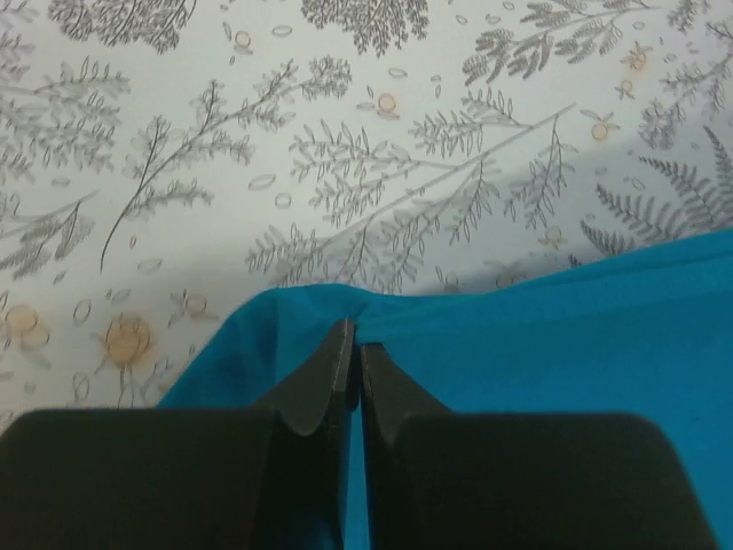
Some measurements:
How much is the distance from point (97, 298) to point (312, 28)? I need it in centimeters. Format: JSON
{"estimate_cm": 14.0}
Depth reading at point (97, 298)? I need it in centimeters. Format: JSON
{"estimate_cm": 17.4}
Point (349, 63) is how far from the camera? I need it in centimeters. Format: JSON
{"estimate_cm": 19.0}
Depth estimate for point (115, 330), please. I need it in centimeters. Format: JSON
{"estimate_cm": 17.5}
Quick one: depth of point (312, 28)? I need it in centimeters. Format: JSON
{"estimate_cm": 18.7}
